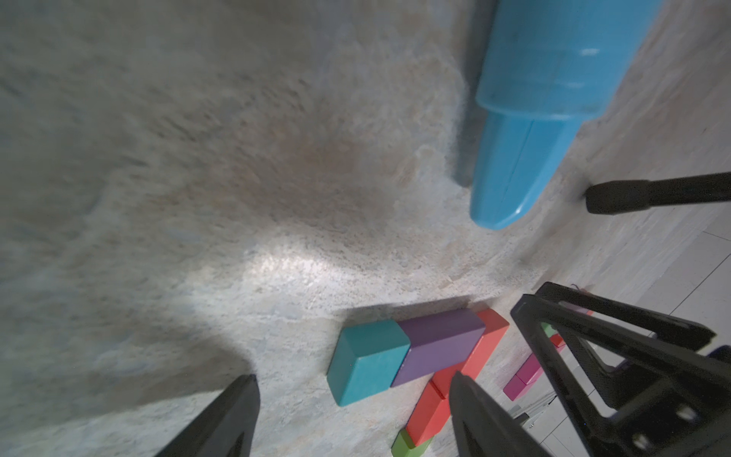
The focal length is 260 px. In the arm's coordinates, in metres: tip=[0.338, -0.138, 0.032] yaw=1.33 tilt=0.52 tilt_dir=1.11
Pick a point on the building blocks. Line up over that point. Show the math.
Building blocks: pixel (439, 345)
Going straight down, the gripper lands at: (347, 365)
Gap right in the picture ≈ 0.048 m
Gap up in the picture ≈ -0.016 m (measured in the arm's xy plane; from this camera angle, the point appears above the landing spot)
Picture right, in the arm's axes = (cos(yaw), sin(yaw)) = (cos(1.33), sin(1.33)) = (0.238, 0.971)
Picture up, in the arm's axes = (-sin(yaw), cos(yaw)) = (-0.971, 0.238)
Move = gap right × picture right + gap up × picture up = 0.048 × (0.238, 0.971) + (-0.016) × (-0.971, 0.238) = (0.027, 0.043) m
New position = tip + move = (0.338, -0.138) + (0.027, 0.043) = (0.365, -0.095) m
Length of the move = √(0.027² + 0.043²) = 0.051 m
Lined up to begin with (within 0.02 m)? 0.051 ≥ 0.02, so no
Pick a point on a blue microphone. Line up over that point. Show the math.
Blue microphone: pixel (526, 158)
Going straight down, the gripper lands at: (347, 365)
Gap right in the picture ≈ 0.051 m
Gap up in the picture ≈ 0.072 m
Picture right, in the arm's axes = (cos(yaw), sin(yaw)) = (cos(1.33), sin(1.33)) = (0.238, 0.971)
Picture up, in the arm's axes = (-sin(yaw), cos(yaw)) = (-0.971, 0.238)
Move = gap right × picture right + gap up × picture up = 0.051 × (0.238, 0.971) + 0.072 × (-0.971, 0.238) = (-0.058, 0.067) m
New position = tip + move = (0.338, -0.138) + (-0.058, 0.067) = (0.280, -0.071) m
Length of the move = √((-0.058)² + 0.067²) = 0.089 m
Lined up to begin with (within 0.02 m)? 0.089 ≥ 0.02, so no
